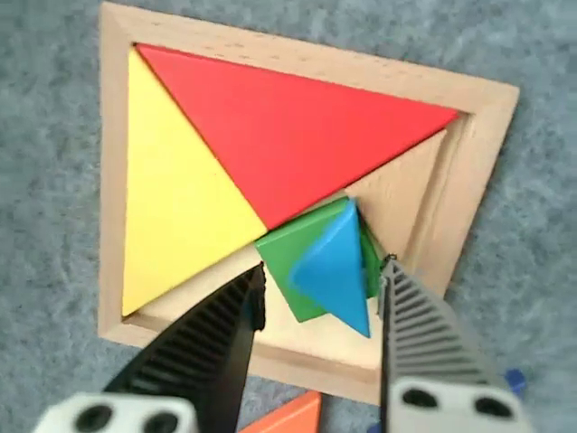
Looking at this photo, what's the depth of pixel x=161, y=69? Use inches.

4.8 inches

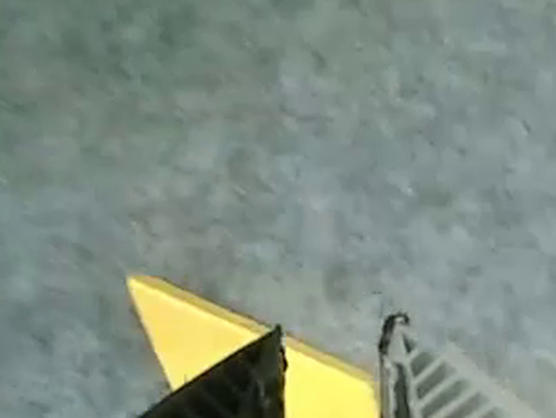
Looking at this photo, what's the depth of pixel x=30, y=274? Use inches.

7.0 inches

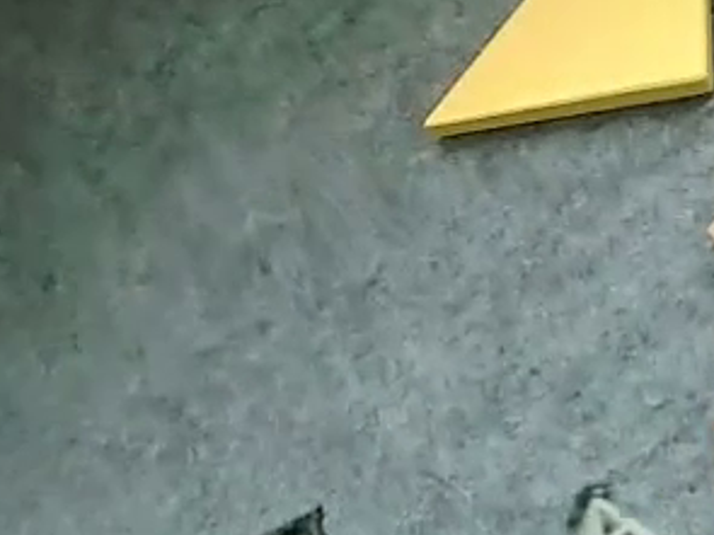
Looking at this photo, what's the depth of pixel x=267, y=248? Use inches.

11.7 inches

